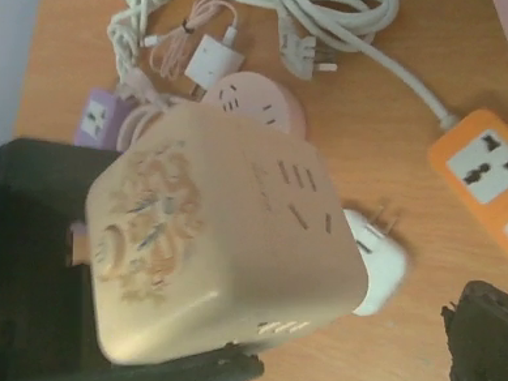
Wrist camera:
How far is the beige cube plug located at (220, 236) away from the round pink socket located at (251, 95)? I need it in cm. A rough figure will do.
31 cm
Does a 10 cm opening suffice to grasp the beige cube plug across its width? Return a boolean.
true
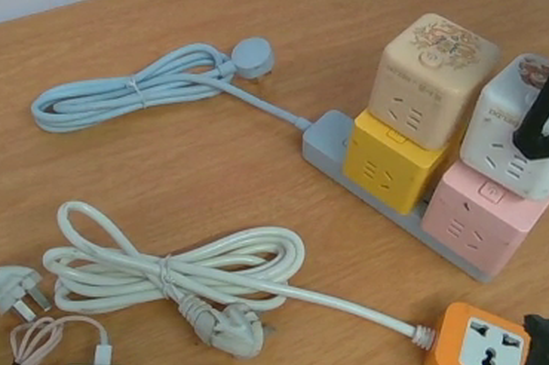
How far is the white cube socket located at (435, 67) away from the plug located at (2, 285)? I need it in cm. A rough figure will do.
30 cm
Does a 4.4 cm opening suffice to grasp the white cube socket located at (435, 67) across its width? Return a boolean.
false
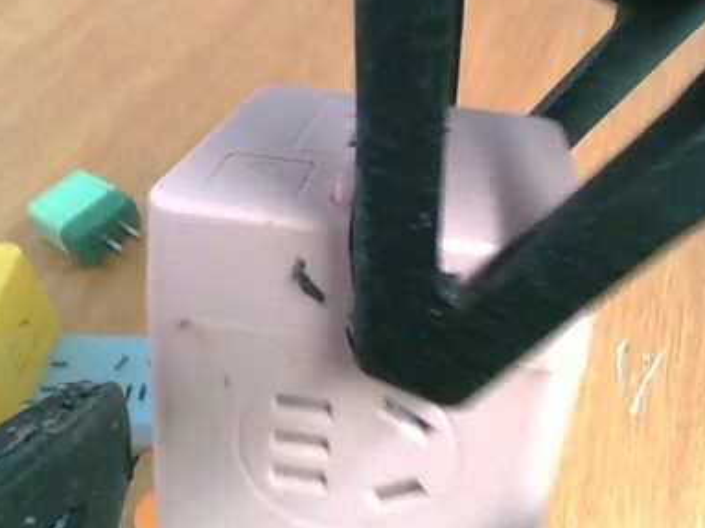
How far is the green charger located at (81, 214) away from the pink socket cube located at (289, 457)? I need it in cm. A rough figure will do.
34 cm
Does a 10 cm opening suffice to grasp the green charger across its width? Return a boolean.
true
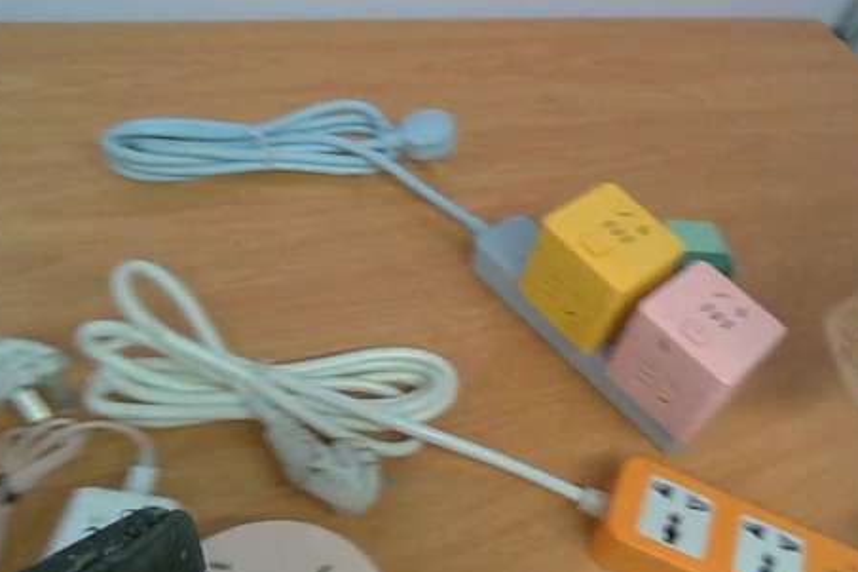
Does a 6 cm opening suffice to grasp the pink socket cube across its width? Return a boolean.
false
